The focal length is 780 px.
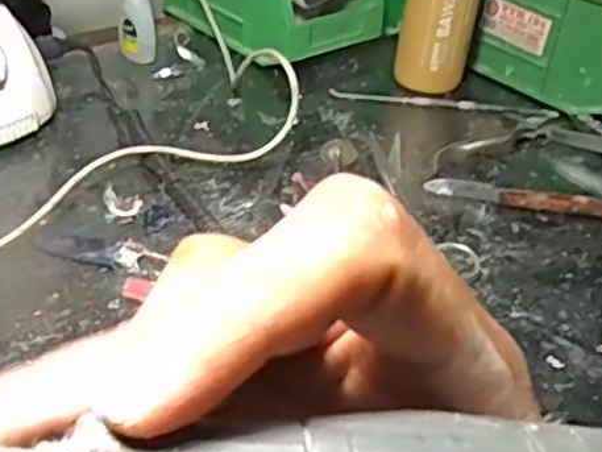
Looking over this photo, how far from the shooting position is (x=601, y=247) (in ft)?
1.45

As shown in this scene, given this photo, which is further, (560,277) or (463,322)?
(560,277)

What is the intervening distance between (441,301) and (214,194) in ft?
1.07

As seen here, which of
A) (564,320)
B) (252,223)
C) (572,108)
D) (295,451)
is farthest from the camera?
(572,108)

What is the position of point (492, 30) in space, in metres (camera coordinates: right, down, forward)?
(0.145, -0.148, 0.598)

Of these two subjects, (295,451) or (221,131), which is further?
(221,131)

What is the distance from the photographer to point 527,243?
1.439 ft

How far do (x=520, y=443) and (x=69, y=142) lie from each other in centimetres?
40.4

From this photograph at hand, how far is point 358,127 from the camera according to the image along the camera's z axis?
52.6 cm

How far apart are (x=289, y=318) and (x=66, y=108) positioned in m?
0.43

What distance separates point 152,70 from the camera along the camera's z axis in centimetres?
57.5

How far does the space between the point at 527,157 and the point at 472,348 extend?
0.42 m

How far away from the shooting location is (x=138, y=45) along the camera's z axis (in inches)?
22.46

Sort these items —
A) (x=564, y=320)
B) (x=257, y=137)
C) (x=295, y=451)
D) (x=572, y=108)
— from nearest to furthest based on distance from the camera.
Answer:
(x=295, y=451) → (x=564, y=320) → (x=257, y=137) → (x=572, y=108)

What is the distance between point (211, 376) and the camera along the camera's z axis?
0.11 meters

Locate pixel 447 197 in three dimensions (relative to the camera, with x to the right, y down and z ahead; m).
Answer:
(0.086, -0.017, 0.470)

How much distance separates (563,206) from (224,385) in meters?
0.38

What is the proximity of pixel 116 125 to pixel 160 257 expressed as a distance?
0.478 ft

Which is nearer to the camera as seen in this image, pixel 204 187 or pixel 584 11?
pixel 204 187

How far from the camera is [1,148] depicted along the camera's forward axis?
467mm

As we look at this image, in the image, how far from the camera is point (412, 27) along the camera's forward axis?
55.9 centimetres

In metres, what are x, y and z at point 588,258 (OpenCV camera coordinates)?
(0.152, 0.017, 0.431)

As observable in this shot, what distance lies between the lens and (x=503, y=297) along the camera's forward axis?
40.1 cm
